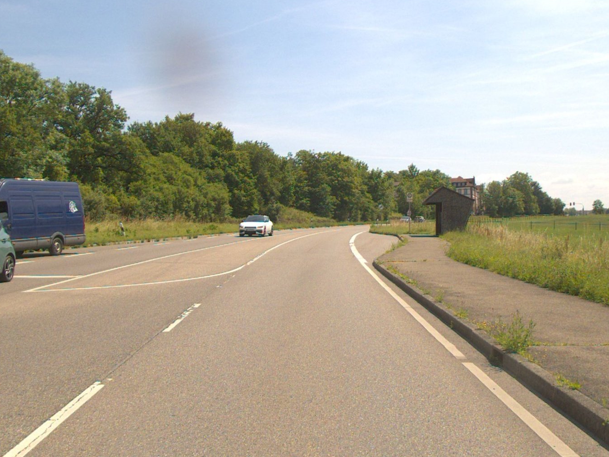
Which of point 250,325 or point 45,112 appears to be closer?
point 250,325

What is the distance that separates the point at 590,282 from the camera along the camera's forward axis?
1182 centimetres

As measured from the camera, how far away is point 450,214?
154ft

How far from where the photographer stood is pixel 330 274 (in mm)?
18882

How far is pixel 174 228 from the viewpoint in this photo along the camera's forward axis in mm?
56777

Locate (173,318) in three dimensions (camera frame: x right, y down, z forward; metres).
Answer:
(-1.94, 1.27, 10.86)

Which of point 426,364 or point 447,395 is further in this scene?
point 426,364

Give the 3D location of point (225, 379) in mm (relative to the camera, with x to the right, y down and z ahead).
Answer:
(-752, 1360, 6945)

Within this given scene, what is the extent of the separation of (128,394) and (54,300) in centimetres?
731

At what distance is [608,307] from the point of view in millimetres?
10483

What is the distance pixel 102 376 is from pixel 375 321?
4.64 meters

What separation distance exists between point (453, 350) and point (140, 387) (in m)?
3.58

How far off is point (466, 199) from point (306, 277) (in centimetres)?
3060

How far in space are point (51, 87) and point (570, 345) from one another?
167 feet

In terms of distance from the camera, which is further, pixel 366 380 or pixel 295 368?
pixel 295 368

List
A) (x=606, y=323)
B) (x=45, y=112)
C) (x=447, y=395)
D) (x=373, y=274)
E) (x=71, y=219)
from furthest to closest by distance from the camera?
(x=45, y=112), (x=71, y=219), (x=373, y=274), (x=606, y=323), (x=447, y=395)

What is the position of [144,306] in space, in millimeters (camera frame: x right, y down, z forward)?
(-2683, 1249, 12312)

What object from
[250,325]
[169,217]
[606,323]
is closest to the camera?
[606,323]

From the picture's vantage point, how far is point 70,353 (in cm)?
820

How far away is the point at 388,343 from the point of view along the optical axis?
886 centimetres

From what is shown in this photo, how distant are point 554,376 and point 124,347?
484cm

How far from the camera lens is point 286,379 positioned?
677cm

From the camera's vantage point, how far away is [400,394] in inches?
248
